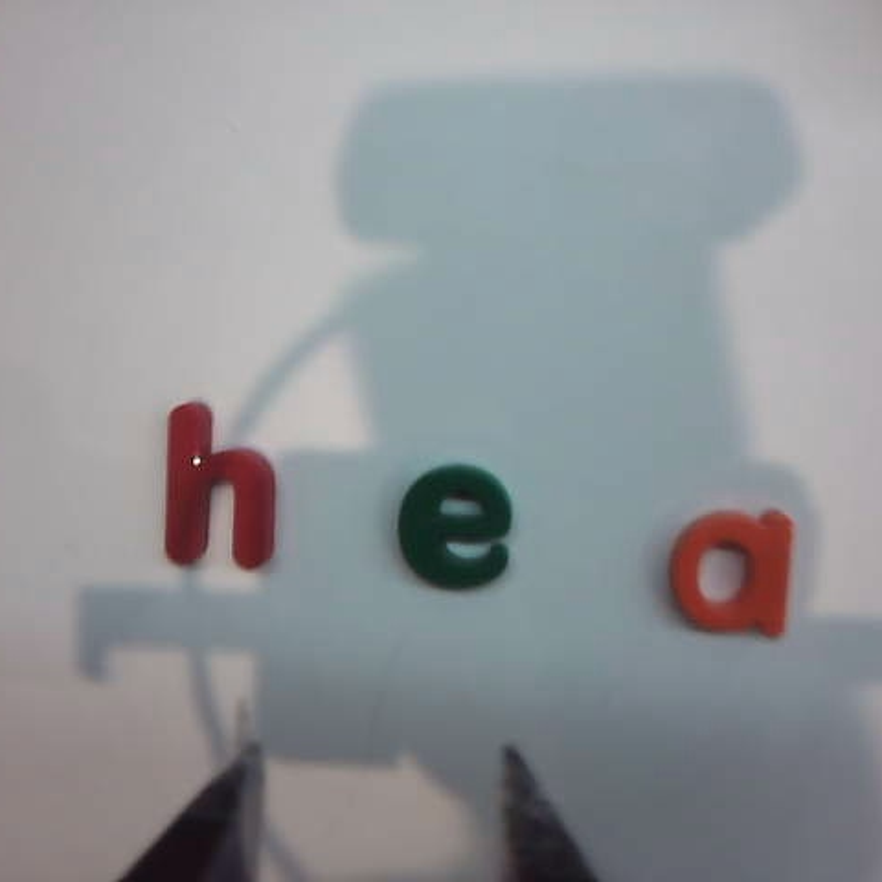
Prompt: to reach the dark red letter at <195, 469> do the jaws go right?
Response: No

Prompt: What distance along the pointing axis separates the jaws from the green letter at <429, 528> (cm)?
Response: 6.5 cm

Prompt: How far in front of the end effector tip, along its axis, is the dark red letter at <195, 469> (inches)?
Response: 2.9 in

